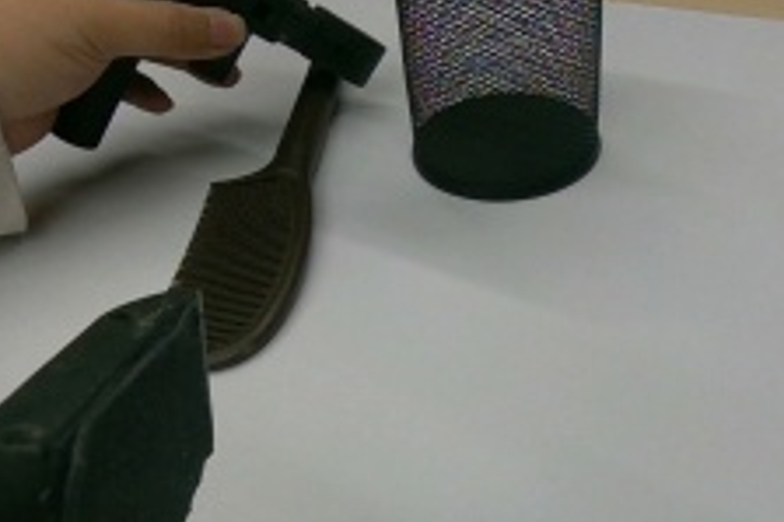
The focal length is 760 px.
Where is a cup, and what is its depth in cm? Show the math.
Pixel: (502, 43)
Endpoints: (400, 42), (600, 42)
Span in pixels = 600 - 400 = 200 px
True span: about 7.6 cm
Distance = focal length * true span / span in pixels = 760 * 7.6 / 200 = 28.9 cm
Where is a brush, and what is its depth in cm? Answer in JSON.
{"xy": [243, 257], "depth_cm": 29.1}
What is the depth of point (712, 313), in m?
0.254
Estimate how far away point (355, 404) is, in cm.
23.9
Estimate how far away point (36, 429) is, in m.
0.064
